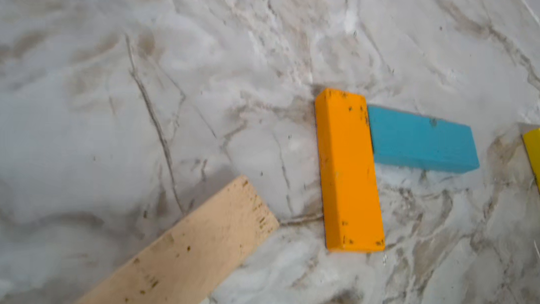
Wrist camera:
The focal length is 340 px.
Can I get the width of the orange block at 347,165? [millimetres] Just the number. 31
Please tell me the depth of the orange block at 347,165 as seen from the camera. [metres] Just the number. 0.187
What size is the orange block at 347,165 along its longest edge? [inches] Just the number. 3.4
